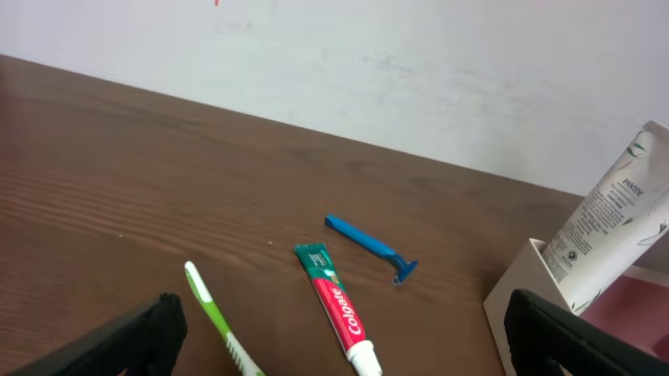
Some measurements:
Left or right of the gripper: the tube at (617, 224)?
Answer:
right
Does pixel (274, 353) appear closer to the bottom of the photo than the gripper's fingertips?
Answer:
yes
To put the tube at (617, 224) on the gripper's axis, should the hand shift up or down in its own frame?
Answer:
down
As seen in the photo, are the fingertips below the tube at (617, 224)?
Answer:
yes
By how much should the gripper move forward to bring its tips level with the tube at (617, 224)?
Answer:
approximately 13.1 cm
